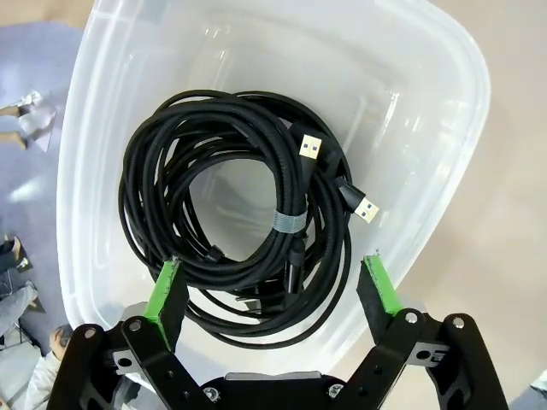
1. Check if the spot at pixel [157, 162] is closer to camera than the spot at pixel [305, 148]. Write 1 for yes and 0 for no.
0
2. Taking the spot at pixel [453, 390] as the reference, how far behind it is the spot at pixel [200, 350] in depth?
29.4 centimetres.
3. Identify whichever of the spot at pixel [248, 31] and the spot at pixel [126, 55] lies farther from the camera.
The spot at pixel [248, 31].
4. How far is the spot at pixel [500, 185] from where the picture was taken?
21.3 centimetres.
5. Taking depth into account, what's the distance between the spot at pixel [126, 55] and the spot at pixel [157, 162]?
8.3 centimetres.
